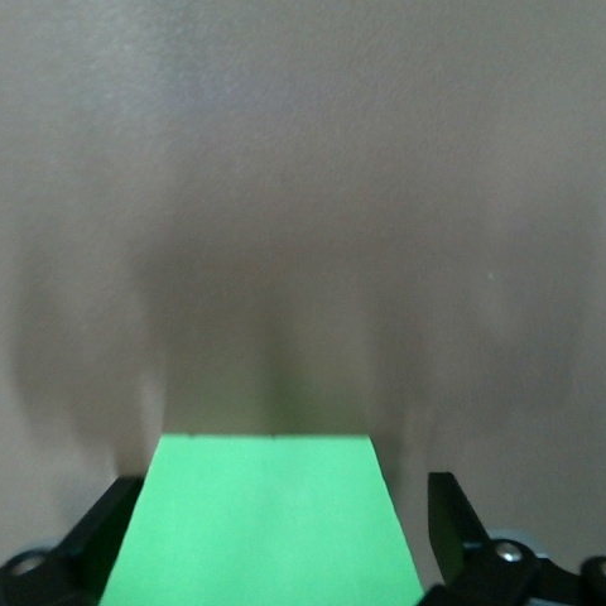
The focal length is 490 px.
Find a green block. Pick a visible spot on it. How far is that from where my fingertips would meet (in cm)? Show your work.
Where the fingertips would meet: at (286, 482), depth ~ 16.4 cm
Green block: at (244, 520), depth ~ 11.4 cm
Forward = object depth - fingertip depth = 11.4 - 16.4 = -5.0 cm
Right of the fingertips ~ -0.7 cm
Down from the fingertips ~ -0.9 cm
Distance = sqrt(forward**2 + right**2 + down**2) = sqrt((-5.0)**2 + (-0.7)**2 + (-0.9)**2) = 5.1 cm
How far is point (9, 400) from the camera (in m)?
0.132
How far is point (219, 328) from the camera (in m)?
0.132
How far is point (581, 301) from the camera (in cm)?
13.8
